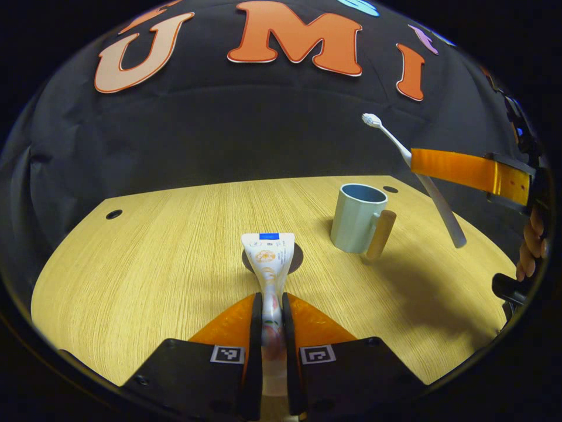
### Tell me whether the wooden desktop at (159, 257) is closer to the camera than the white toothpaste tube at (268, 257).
Nope

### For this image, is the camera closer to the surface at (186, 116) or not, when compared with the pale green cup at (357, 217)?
Nope

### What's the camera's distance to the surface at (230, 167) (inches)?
19.7 inches

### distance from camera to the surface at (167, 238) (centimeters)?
28.7 centimeters

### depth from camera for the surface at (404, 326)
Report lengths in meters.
0.152 meters

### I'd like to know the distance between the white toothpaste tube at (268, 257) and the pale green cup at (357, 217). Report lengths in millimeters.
158 millimeters

